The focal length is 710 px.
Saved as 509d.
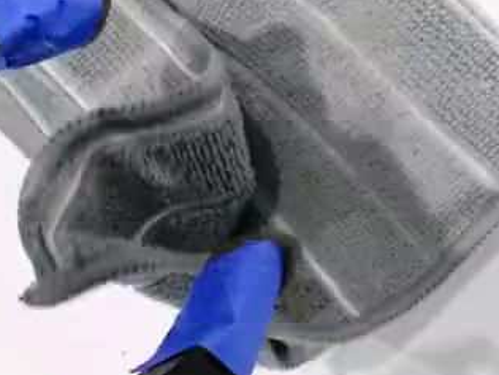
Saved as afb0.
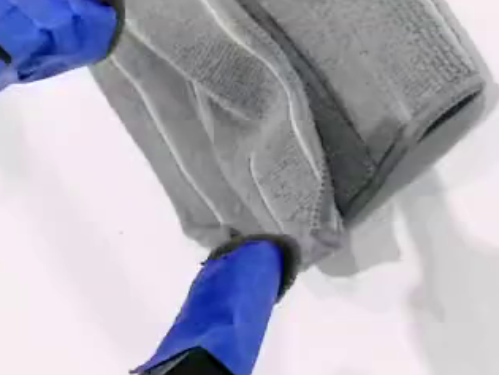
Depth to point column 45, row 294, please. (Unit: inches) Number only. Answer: 14.4
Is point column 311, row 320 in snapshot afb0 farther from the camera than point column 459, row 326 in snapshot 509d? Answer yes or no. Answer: yes
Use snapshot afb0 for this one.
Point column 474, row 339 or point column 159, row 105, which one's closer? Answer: point column 474, row 339
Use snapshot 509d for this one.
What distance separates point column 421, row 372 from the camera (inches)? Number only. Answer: 8.4
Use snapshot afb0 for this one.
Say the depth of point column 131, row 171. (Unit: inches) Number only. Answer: 12.4
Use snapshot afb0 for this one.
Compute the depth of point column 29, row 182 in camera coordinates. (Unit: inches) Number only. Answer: 14.1
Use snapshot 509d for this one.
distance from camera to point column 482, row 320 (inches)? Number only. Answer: 7.8
